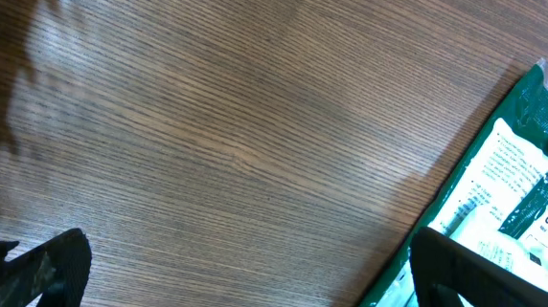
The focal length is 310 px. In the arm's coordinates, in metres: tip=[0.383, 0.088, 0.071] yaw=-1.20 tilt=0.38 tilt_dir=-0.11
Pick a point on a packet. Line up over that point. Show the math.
Packet: at (507, 163)
Going straight down, the gripper lands at: (223, 177)
Gap right in the picture ≈ 0.183 m
Gap up in the picture ≈ 0.005 m
Picture right, in the arm's axes = (cos(yaw), sin(yaw)) = (cos(-1.20), sin(-1.20)) = (0.362, -0.932)
Picture up, in the arm's axes = (-sin(yaw), cos(yaw)) = (0.932, 0.362)
Move = gap right × picture right + gap up × picture up = 0.183 × (0.362, -0.932) + 0.005 × (0.932, 0.362) = (0.071, -0.169) m
New position = tip + move = (0.383, 0.088) + (0.071, -0.169) = (0.454, -0.081) m
Length of the move = √(0.071² + (-0.169)²) = 0.183 m
Lined up before the move (within 0.02 m)? 0.183 ≥ 0.02, so no
